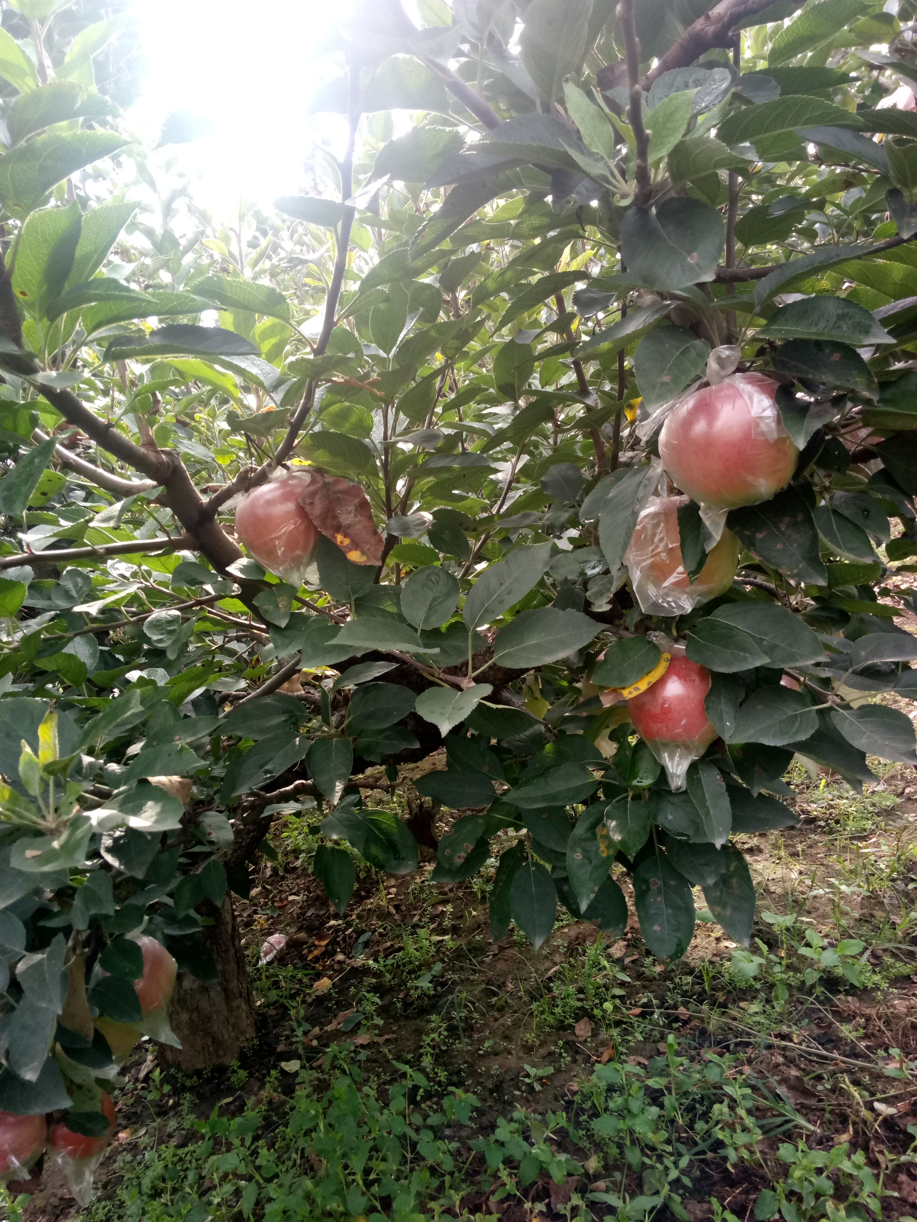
[request] Would you say the clear plastic fruit bag seen at (669, 562) is behind the red apple seen at (729, 444), depth-wise, from the camera's view? Write 1 for yes and 0 for no.
[reply] 1
[request] Let me know the depth of the cluster of apples seen at (714, 476). I need it in cm. Leave out the unit.
[reply] 46.7
[request] Find the distance between the cluster of apples seen at (714, 476) and the red apple seen at (729, 444). I need it in cm. Leave out the unit.
[reply] 1.9
[request] Out of the point at (264, 491) and the point at (36, 147), which one is the farther away?
[reply] point at (264, 491)
[request] nearer the camera? the point at (913, 193) or the point at (676, 807)
[reply] point at (913, 193)
[request] Any idea how far the clear plastic fruit bag seen at (669, 562) is from the point at (264, 491)? I need it in cm. Leave out the unit.
[reply] 27.8
